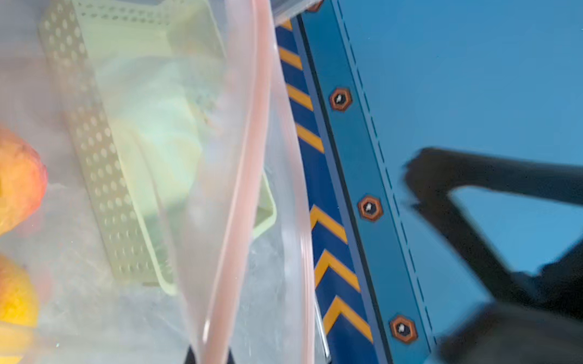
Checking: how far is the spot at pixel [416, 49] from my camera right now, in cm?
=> 66 centimeters
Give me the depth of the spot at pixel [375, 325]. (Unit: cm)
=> 72 centimeters
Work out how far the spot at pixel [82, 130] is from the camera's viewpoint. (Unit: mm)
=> 318 millimeters
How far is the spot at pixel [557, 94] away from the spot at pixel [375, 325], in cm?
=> 44 centimeters
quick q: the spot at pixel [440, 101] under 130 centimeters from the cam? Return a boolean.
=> True
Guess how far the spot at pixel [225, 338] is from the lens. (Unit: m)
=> 0.09 meters
